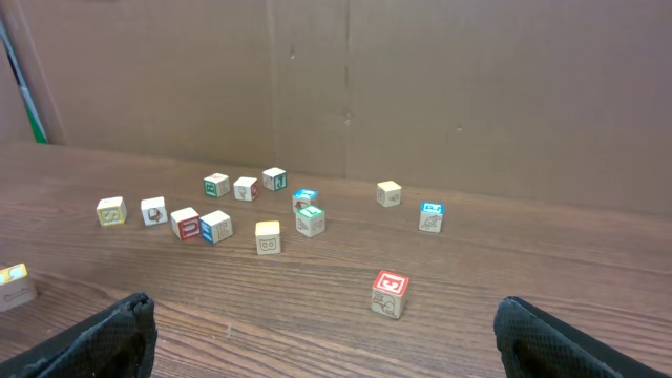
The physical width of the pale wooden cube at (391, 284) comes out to 0.031 m.
